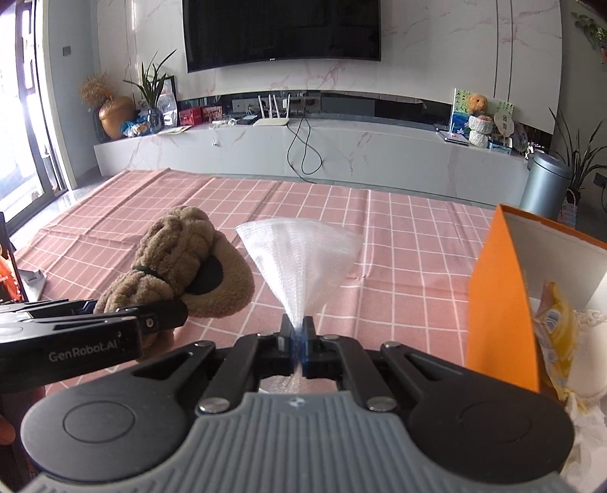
(1) how far away is the orange box at column 497, row 303 from the camera in this shot
(Unit: feet)
Solution: 0.6 ft
(2) Between point column 145, row 266 and point column 366, row 167, which is at greater depth?
Solution: point column 366, row 167
(3) Is the white TV cabinet at column 342, row 152 less than 9 ft out from the lens? True or false?
Solution: true
(4) Does point column 203, row 292 appear closer to the camera than point column 353, row 145 in this picture? True or false?
Solution: true
(5) What's the distance to point column 353, row 178 from the camera position in feet?
Solution: 4.9 ft
(6) I need to know if point column 459, row 201 is closer than 1.9 ft to the camera. True or false?
Solution: false
(7) From this vantage point, how far off is point column 370, row 159 in feet?
Solution: 4.6 ft
